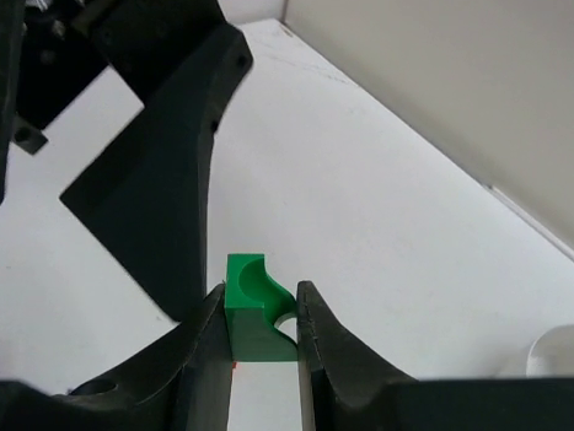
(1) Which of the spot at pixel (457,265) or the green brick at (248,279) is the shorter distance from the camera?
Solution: the green brick at (248,279)
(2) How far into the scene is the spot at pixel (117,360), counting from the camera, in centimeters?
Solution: 44.1 cm
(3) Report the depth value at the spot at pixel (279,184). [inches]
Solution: 24.7 in
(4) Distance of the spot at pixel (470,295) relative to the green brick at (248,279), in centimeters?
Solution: 49.2 cm
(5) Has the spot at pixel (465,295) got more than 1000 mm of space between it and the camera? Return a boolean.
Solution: false
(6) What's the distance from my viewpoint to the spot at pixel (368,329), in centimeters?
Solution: 50.4 cm
